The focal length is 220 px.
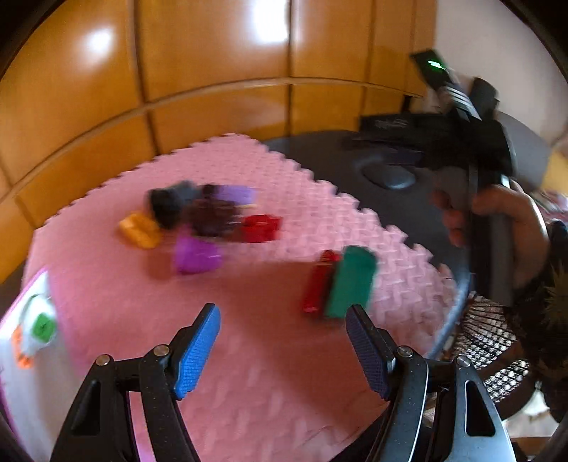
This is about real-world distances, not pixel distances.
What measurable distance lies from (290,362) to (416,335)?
135 millimetres

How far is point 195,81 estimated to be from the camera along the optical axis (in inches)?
13.86

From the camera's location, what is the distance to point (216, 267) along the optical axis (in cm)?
21.6

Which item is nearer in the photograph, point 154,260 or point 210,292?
point 210,292

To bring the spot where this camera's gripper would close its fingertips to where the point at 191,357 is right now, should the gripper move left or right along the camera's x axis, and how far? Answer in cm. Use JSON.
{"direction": "left", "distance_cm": 3.3}

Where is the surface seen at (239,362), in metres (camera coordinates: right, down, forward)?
(-0.038, 0.099, 0.169)

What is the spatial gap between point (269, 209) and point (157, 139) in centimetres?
34.2

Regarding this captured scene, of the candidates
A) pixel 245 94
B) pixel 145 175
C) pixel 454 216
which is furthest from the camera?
pixel 245 94

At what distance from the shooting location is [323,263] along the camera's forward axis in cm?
21.3

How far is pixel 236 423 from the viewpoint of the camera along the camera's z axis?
13.2cm

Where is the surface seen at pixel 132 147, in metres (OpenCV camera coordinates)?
(-0.333, -0.225, 0.363)

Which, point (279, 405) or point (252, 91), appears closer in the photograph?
point (279, 405)

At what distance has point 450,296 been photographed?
215 mm

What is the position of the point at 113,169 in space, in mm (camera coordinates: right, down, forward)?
(-382, -178, 358)

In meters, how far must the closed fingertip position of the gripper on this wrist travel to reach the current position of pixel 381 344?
0.071

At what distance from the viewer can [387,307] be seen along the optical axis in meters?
0.208

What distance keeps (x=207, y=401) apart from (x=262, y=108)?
0.624 metres

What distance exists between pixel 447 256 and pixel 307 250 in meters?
0.220

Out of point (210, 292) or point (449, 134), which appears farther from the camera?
point (210, 292)

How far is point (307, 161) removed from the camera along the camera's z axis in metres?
0.423

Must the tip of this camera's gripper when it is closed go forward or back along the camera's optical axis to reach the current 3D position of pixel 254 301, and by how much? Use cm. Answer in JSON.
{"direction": "forward", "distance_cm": 8.0}

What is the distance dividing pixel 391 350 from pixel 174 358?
7.7 cm

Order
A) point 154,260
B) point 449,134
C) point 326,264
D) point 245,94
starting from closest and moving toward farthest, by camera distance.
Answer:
point 449,134 < point 326,264 < point 154,260 < point 245,94

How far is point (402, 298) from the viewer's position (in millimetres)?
215

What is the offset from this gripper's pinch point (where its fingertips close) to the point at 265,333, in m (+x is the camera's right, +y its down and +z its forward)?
(-0.016, 0.043, 0.058)

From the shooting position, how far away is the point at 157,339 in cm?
17.4

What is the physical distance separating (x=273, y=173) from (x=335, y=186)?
0.110m
